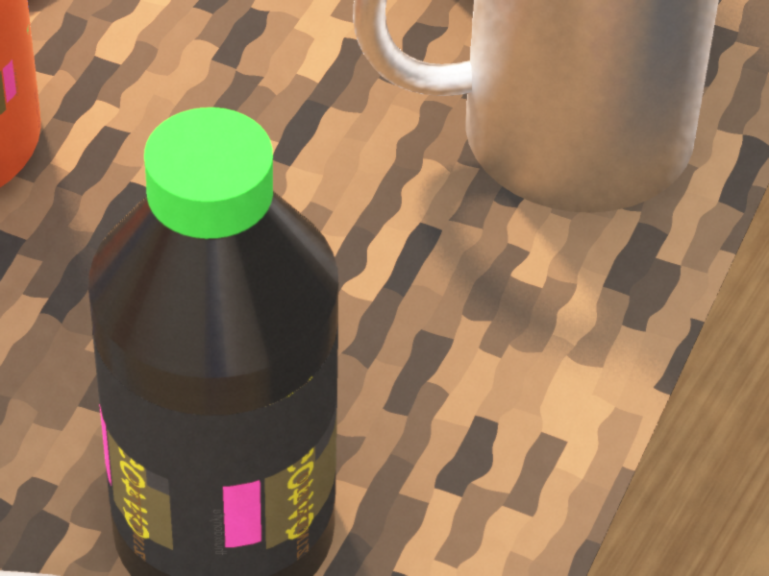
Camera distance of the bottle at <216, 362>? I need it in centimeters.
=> Around 60.9 centimeters.
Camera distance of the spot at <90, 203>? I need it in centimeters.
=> Around 78.6 centimeters.
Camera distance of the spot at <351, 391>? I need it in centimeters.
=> Around 74.1 centimeters.
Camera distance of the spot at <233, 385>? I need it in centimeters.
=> Around 61.4 centimeters.
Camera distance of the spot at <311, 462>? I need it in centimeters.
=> Around 65.7 centimeters.
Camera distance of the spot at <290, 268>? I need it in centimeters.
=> Around 61.3 centimeters.
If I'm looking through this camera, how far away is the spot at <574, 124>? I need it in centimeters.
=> The spot at <574, 124> sits about 75.9 centimeters away.
